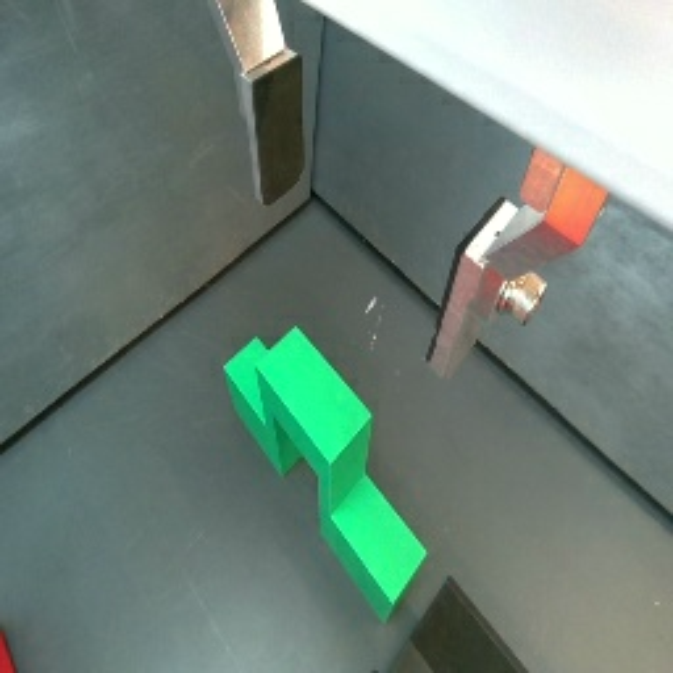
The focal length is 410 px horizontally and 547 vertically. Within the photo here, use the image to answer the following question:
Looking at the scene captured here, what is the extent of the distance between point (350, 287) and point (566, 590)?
242mm

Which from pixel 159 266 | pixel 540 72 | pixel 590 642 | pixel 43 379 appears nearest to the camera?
pixel 540 72

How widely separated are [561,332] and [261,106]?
0.273 meters

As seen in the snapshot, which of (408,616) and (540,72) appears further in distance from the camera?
(408,616)

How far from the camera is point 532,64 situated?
6.4 cm

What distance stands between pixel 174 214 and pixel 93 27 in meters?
0.121

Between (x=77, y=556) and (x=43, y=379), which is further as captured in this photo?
(x=43, y=379)

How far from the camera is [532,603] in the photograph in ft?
0.866

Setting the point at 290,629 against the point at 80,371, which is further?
the point at 80,371

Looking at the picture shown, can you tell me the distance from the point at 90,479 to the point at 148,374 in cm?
7.4

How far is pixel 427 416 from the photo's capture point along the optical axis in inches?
12.85

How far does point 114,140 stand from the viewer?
335 mm

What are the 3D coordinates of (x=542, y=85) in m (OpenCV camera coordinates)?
(0.034, -0.030, 0.064)

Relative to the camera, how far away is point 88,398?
33.1 cm

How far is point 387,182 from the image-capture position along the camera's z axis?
1.234 feet

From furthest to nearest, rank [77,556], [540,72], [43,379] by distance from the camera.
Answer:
[43,379] > [77,556] > [540,72]

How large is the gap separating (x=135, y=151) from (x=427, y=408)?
29.0 cm

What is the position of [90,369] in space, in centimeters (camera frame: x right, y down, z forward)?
(-19.3, 1.8, 33.3)

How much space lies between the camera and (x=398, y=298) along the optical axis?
38.2 cm

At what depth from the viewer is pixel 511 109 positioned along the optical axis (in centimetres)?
6.9

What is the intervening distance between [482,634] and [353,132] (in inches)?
12.60

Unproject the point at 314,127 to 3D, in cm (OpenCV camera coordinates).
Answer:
(-1.5, -16.1, 41.6)

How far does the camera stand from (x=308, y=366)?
0.226 meters
